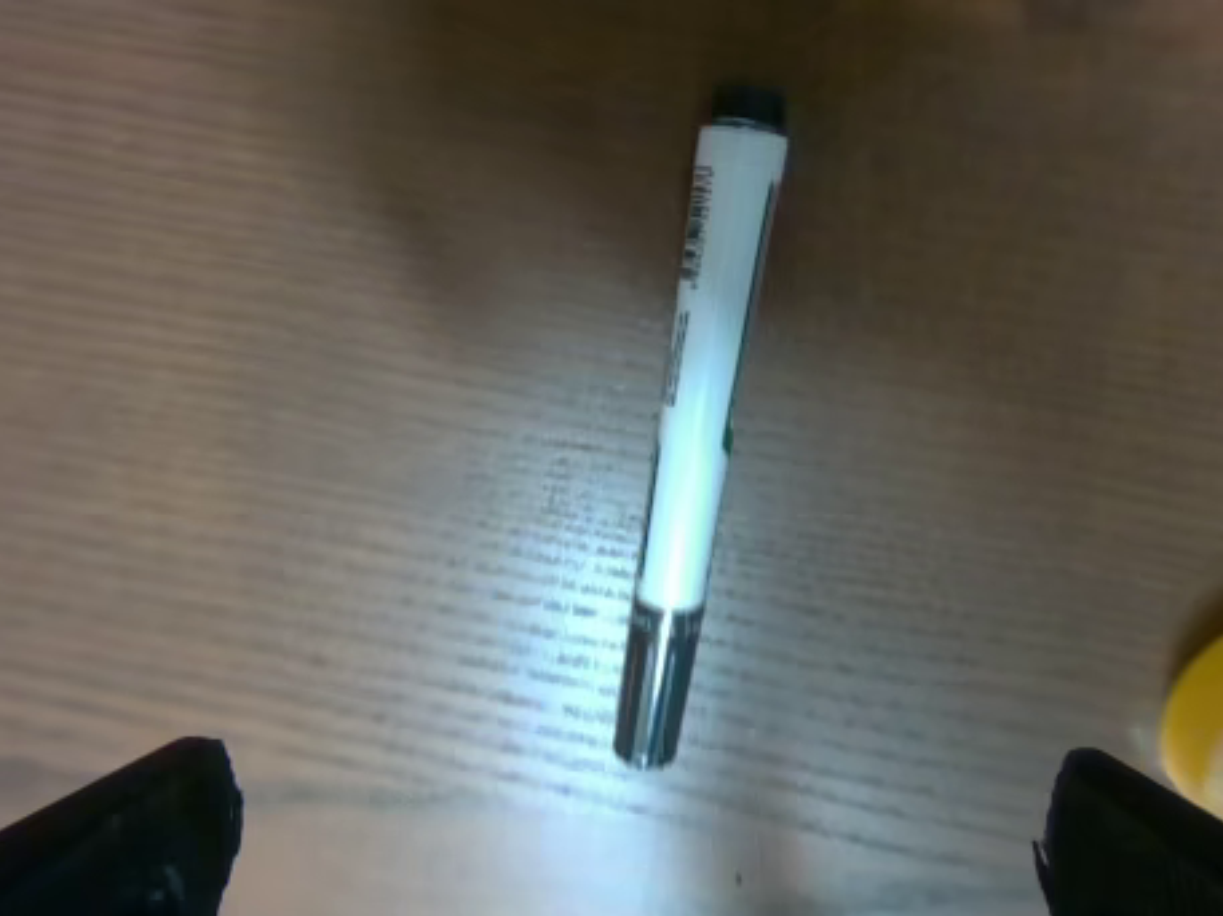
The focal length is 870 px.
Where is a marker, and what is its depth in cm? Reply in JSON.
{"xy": [742, 143], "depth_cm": 15.2}
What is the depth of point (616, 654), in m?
0.199
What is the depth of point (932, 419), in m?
0.180
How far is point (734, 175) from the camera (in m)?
0.154
